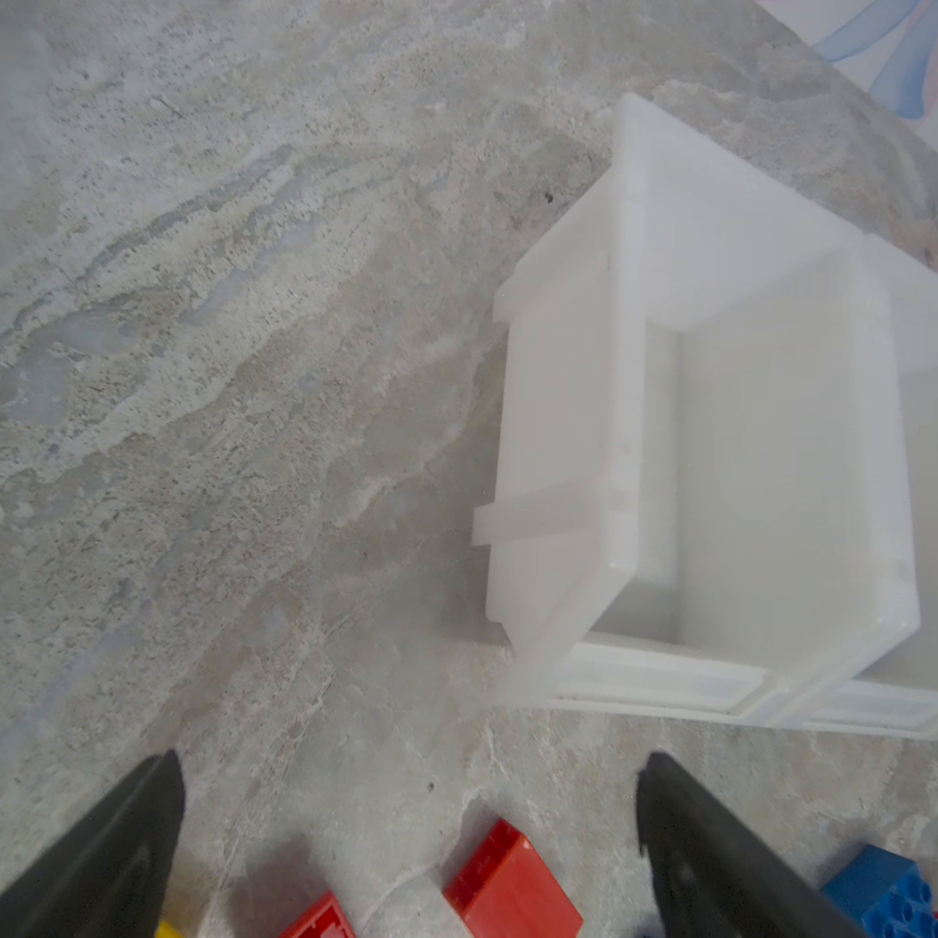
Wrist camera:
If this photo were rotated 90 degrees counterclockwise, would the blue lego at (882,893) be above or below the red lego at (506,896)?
above

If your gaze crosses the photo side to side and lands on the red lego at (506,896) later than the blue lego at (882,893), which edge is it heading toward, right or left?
left

